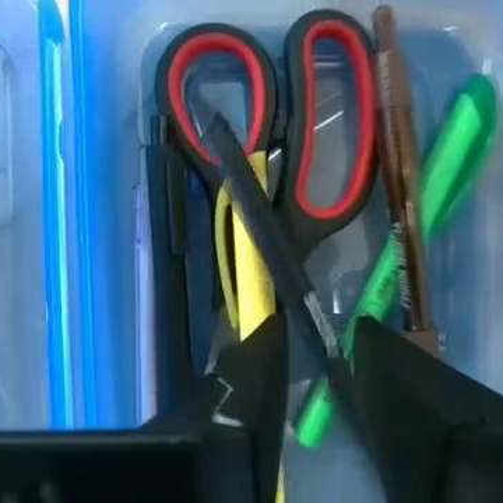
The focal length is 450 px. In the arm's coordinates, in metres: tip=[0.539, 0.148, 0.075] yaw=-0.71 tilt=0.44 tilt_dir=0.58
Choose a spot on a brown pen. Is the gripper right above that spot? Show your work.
Brown pen: pixel (391, 166)
Spot straight below the gripper: (300, 324)
Gap right in the picture ≈ 0.030 m
Gap up in the picture ≈ 0.051 m
Picture right, in the arm's axes = (cos(yaw), sin(yaw)) = (cos(-0.71), sin(-0.71)) = (0.758, -0.652)
Picture up, in the arm's axes = (-sin(yaw), cos(yaw)) = (0.652, 0.758)
Move = gap right × picture right + gap up × picture up = 0.030 × (0.758, -0.652) + 0.051 × (0.652, 0.758) = (0.056, 0.019) m
Target = tip + move = (0.539, 0.148) + (0.056, 0.019) = (0.595, 0.167) m
Distance to move = √(0.056² + 0.019²) = 0.059 m
Lined up (within 0.02 m)? 0.059 ≥ 0.02, so no
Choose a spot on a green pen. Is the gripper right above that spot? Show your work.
Green pen: pixel (428, 213)
Spot straight below the gripper: (300, 324)
Gap right in the picture ≈ 0.045 m
Gap up in the picture ≈ 0.037 m
Picture right, in the arm's axes = (cos(yaw), sin(yaw)) = (cos(-0.71), sin(-0.71)) = (0.758, -0.652)
Picture up, in the arm's axes = (-sin(yaw), cos(yaw)) = (0.652, 0.758)
Move = gap right × picture right + gap up × picture up = 0.045 × (0.758, -0.652) + 0.037 × (0.652, 0.758) = (0.058, -0.001) m
Target = tip + move = (0.539, 0.148) + (0.058, -0.001) = (0.597, 0.147) m
Distance to move = √(0.058² + (-0.001)²) = 0.058 m
Lined up (within 0.02 m)? 0.058 ≥ 0.02, so no
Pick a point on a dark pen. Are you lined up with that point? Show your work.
Dark pen: pixel (270, 245)
Spot straight below the gripper: (300, 324)
Gap right in the picture ≈ -0.010 m
Gap up in the picture ≈ 0.024 m
Picture right, in the arm's axes = (cos(yaw), sin(yaw)) = (cos(-0.71), sin(-0.71)) = (0.758, -0.652)
Picture up, in the arm's axes = (-sin(yaw), cos(yaw)) = (0.652, 0.758)
Move = gap right × picture right + gap up × picture up = -0.010 × (0.758, -0.652) + 0.024 × (0.652, 0.758) = (0.008, 0.025) m
Target = tip + move = (0.539, 0.148) + (0.008, 0.025) = (0.547, 0.173) m
Distance to move = √(0.008² + 0.025²) = 0.026 m
Lined up (within 0.02 m)? 0.026 ≥ 0.02, so no
